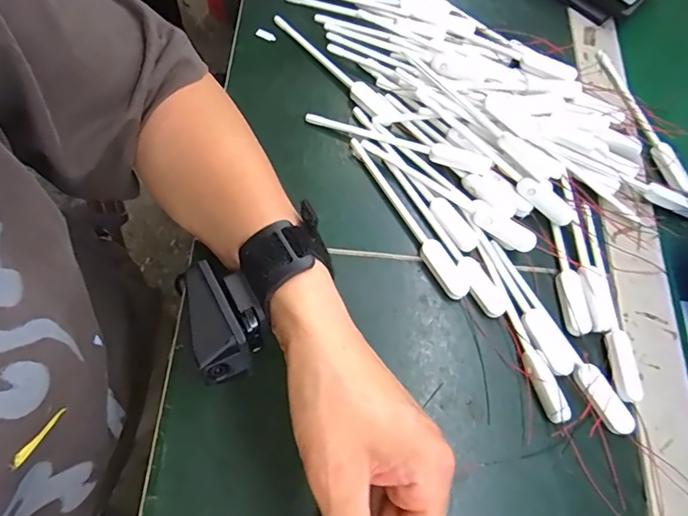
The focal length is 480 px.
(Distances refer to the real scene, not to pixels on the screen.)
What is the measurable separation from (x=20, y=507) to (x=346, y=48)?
0.404 meters

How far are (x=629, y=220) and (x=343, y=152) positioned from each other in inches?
8.68

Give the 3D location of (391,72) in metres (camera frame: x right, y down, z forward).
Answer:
(0.039, -0.151, 0.395)

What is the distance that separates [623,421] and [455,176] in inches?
7.70

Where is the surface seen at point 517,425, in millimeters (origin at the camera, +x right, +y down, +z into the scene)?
(110, 106, 310)

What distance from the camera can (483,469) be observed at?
11.76 inches

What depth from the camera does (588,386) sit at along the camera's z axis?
1.028 feet

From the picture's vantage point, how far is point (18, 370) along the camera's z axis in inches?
9.12

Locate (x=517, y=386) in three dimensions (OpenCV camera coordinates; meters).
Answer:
(0.113, 0.083, 0.319)

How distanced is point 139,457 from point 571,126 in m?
0.456

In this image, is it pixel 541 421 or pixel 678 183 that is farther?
pixel 678 183

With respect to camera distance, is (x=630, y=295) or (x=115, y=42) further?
(x=630, y=295)

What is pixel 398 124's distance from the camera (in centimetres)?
37.8

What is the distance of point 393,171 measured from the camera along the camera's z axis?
14.51 inches

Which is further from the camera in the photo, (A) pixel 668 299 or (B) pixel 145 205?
(B) pixel 145 205

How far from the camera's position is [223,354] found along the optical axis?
0.240 metres

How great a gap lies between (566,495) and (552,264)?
150 mm

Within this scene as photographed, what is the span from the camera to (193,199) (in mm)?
289

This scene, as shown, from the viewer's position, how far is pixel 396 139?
373mm

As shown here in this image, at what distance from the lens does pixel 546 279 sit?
0.354 metres

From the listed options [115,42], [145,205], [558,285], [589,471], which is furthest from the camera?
[145,205]

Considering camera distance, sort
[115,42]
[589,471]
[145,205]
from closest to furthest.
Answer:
[115,42]
[589,471]
[145,205]

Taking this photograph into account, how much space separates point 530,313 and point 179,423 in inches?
9.49
